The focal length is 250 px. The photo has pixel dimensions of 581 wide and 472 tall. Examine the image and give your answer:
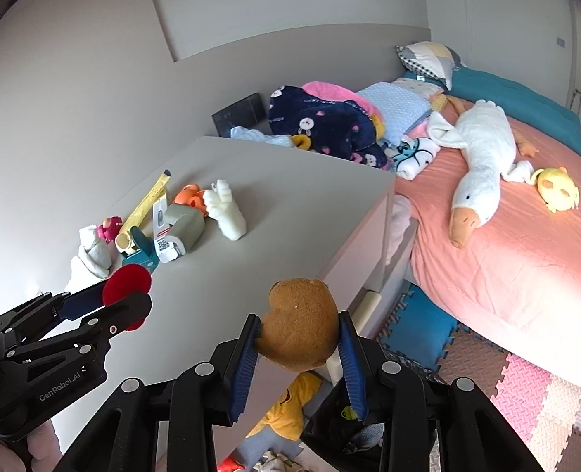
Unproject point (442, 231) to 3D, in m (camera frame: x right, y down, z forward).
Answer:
(0.435, -0.022, 0.633)

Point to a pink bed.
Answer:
[525, 248]

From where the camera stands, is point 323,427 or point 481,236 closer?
point 481,236

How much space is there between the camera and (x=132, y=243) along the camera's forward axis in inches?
11.70

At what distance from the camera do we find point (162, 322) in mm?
246

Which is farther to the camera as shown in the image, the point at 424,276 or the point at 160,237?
the point at 424,276

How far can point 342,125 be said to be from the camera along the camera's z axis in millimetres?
541

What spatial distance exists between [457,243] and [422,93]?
97.5cm

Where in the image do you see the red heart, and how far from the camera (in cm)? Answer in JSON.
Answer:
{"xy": [127, 281], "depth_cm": 14.9}

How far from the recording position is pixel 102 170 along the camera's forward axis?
43.4 cm

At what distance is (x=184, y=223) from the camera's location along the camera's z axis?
0.300 metres

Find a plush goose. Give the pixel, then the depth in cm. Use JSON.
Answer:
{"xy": [478, 174], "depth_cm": 57.5}

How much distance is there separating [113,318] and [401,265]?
724 mm

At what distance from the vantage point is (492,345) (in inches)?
27.75

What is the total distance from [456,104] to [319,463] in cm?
184.1

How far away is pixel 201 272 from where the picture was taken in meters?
0.284

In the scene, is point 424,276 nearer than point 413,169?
No

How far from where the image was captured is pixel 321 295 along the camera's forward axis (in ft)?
0.366

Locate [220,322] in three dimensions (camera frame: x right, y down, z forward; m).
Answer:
(-0.070, 0.084, 0.234)

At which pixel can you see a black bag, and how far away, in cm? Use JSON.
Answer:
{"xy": [340, 426], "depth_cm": 64.5}

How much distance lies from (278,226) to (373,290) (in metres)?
0.362

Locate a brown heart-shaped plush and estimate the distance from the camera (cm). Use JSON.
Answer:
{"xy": [300, 322], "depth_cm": 10.3}
